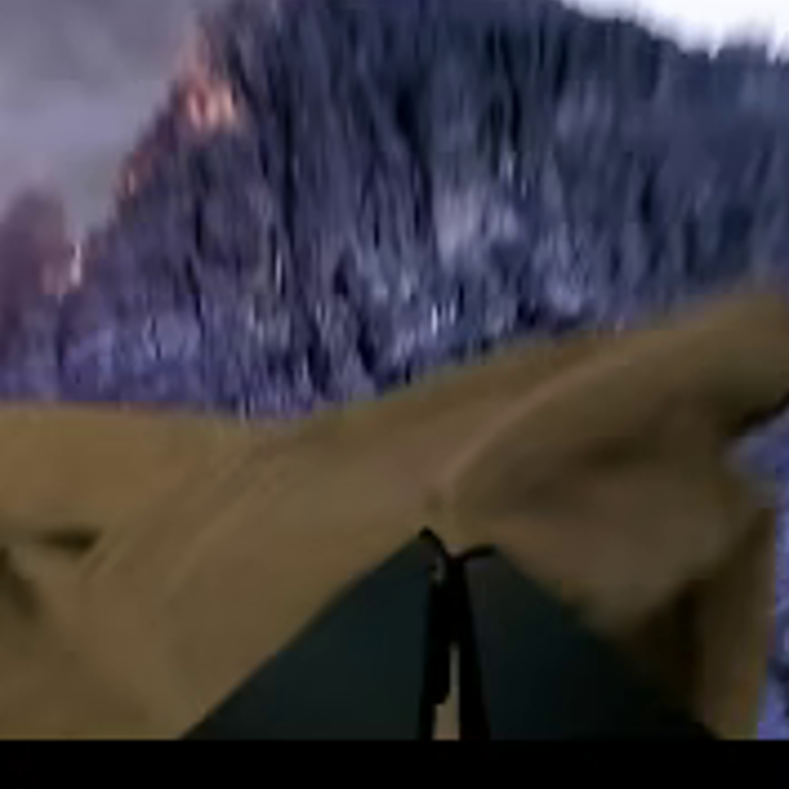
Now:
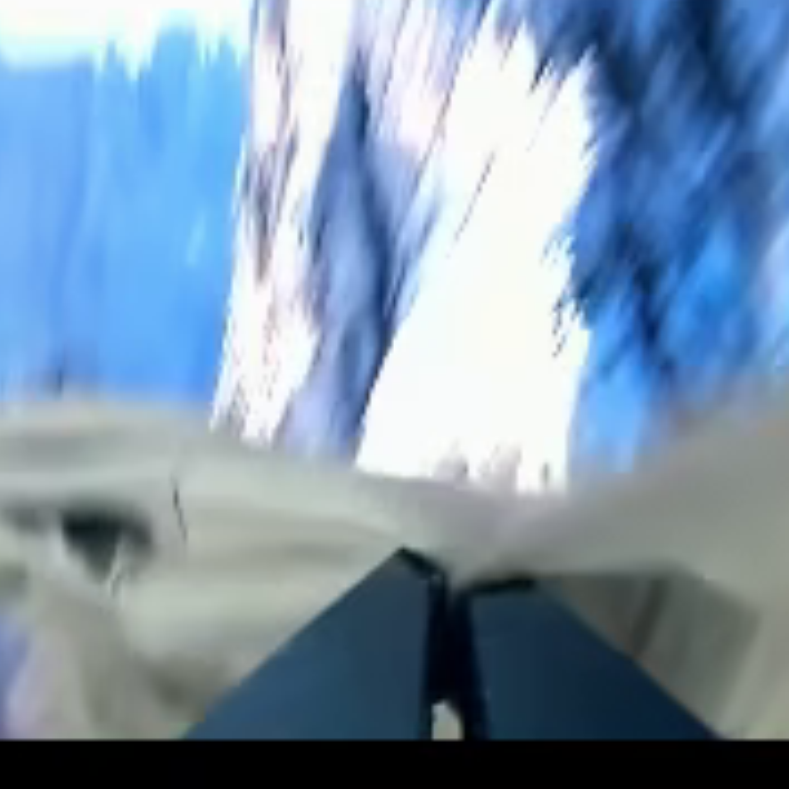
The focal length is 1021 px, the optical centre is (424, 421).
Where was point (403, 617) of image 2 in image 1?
on the gripper
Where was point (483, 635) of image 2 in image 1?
on the gripper
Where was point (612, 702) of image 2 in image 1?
on the gripper
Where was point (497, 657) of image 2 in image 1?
on the gripper
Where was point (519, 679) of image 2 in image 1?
on the gripper
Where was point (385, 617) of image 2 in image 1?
on the gripper
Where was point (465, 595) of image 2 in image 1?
on the gripper
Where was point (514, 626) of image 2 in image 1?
on the gripper
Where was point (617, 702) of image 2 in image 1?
on the gripper
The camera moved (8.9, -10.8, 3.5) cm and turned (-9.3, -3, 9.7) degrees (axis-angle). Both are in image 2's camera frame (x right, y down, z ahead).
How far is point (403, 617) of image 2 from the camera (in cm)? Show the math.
In image 1: it moves with the camera, so can't triangulate
Depth by eye ≈ 12.8 cm
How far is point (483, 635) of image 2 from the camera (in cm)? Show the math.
In image 1: it moves with the camera, so can't triangulate
Depth by eye ≈ 12.3 cm
